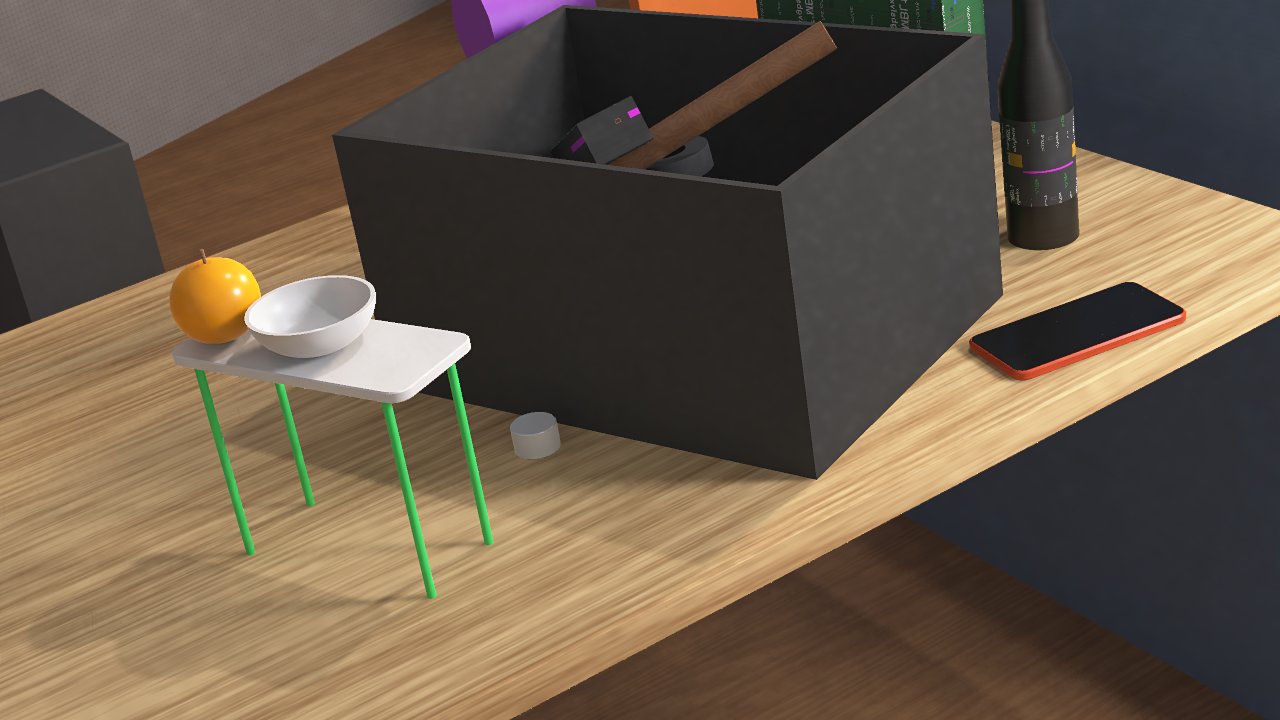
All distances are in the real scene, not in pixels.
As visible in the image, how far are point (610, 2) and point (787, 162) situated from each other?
3061 mm

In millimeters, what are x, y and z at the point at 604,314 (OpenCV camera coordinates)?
(-26, -33, 1431)

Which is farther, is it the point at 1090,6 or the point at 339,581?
the point at 1090,6

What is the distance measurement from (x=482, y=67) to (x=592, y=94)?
13.8 centimetres

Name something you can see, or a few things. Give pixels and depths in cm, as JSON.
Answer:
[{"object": "phone", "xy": [1076, 330], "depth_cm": 150.6}, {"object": "cylinder", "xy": [535, 435], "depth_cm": 146.0}]

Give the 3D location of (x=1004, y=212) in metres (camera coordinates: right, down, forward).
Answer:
(0.318, -0.129, 1.732)

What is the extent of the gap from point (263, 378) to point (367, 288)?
9.1 centimetres

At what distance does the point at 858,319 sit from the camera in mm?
1400

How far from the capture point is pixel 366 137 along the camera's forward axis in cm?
149.2

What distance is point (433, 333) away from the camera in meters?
1.31

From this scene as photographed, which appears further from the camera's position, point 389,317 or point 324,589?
point 389,317

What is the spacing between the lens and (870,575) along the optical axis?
241.0 centimetres

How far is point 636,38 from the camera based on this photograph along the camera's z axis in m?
1.68

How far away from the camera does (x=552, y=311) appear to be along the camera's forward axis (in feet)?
4.79

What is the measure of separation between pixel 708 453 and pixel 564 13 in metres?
0.47

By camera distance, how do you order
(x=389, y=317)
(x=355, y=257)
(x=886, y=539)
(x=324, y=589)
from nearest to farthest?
(x=324, y=589) → (x=389, y=317) → (x=355, y=257) → (x=886, y=539)

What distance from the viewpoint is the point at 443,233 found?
148.9 cm

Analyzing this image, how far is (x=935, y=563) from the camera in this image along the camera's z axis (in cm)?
241.2
